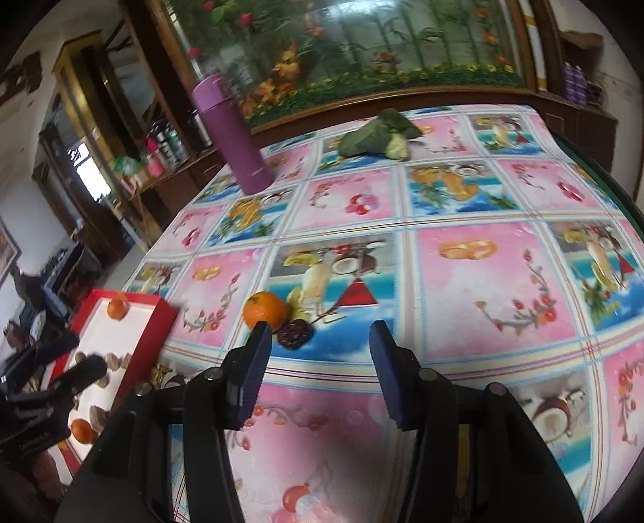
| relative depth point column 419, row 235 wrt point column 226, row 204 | -21.8 centimeters |
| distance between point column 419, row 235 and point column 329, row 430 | 18.1 centimeters |
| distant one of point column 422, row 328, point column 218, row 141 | point column 218, row 141 |
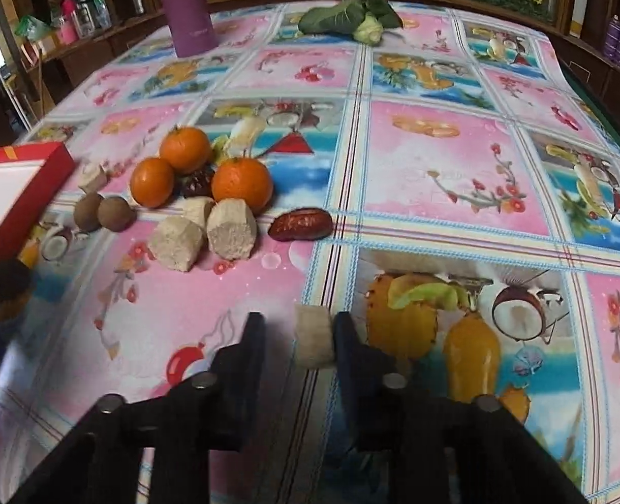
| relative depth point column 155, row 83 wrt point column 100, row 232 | 14.6 centimeters |
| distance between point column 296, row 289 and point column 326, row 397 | 5.2 centimeters |
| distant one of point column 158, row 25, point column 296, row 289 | point column 158, row 25 |
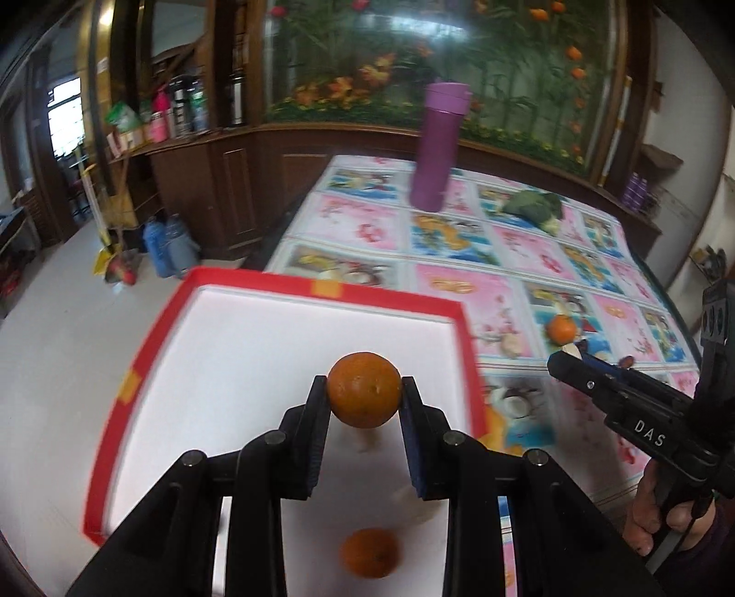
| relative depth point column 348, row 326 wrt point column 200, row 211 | -104.1 centimeters |
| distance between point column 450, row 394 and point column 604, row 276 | 43.7 centimeters |
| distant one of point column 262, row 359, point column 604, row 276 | point column 604, row 276 |
